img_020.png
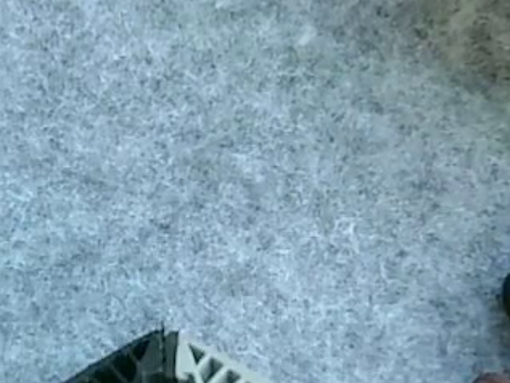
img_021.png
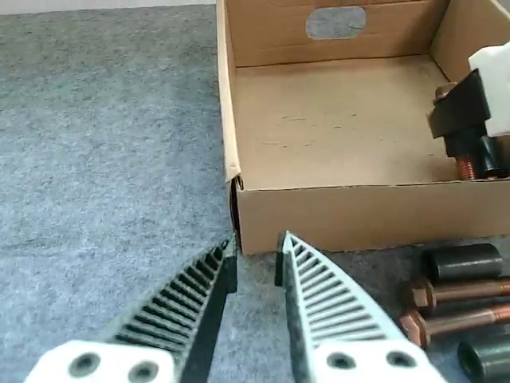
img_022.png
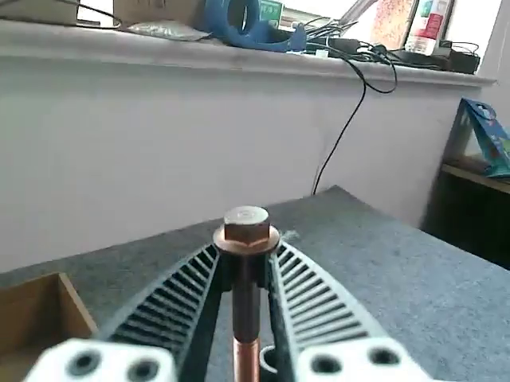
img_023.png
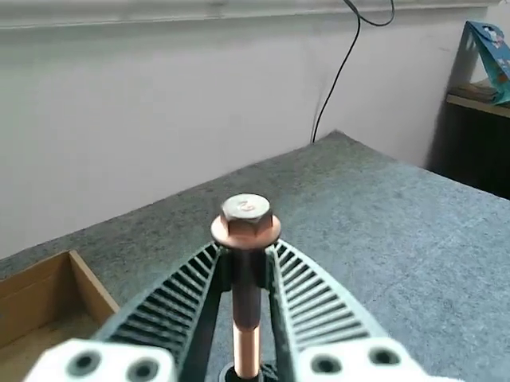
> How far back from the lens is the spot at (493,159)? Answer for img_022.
111.6 cm.
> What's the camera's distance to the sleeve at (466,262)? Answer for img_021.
17.8 cm.
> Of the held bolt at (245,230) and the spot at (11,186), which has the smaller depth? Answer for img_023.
The held bolt at (245,230).
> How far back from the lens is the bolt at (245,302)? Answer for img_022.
11.7 cm.
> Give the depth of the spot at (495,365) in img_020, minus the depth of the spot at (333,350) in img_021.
6.9 cm.
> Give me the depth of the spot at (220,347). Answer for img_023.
31.7 cm.
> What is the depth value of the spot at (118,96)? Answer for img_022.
39.3 cm.
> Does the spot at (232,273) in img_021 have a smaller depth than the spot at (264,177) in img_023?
Yes.
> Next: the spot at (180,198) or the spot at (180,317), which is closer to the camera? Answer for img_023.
The spot at (180,317).
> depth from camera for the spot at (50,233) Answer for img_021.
21.5 cm.
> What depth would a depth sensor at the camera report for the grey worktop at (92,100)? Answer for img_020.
13.4 cm.
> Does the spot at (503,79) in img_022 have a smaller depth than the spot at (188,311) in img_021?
No.
